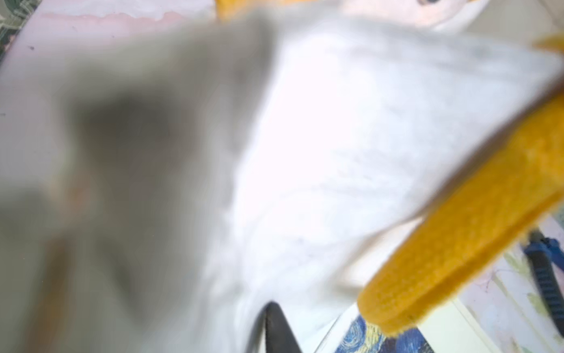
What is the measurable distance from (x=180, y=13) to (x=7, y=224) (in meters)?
0.294

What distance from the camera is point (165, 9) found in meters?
0.328

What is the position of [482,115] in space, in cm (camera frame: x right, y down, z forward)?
(4.2, -1.3, 6.6)

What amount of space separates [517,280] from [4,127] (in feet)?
1.965

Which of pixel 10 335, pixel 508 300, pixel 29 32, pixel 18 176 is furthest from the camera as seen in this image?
pixel 508 300

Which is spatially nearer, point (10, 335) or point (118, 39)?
point (10, 335)

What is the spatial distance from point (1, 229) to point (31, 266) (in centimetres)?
3.3

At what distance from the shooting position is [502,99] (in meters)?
0.065

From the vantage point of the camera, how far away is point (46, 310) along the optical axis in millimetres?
164

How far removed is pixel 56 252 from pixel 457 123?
9.41 inches

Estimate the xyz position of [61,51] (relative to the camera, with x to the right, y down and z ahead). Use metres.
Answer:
(-0.221, -0.117, 0.240)

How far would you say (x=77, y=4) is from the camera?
0.270 meters

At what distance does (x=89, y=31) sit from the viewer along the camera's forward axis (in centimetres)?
26.4

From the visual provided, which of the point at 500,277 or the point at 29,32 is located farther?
the point at 500,277

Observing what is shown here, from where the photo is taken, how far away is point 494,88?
0.065 meters

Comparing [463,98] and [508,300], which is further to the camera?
[508,300]

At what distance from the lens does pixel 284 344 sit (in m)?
0.075

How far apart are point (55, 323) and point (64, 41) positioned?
0.809 feet

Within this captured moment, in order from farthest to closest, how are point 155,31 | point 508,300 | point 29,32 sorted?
1. point 508,300
2. point 155,31
3. point 29,32

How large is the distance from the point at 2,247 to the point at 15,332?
0.179ft

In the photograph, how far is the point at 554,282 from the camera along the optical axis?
1.379 feet

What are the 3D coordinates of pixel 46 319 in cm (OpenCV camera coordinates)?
(-15.5, 8.9, 16.2)

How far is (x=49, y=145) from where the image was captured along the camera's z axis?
20.3 cm
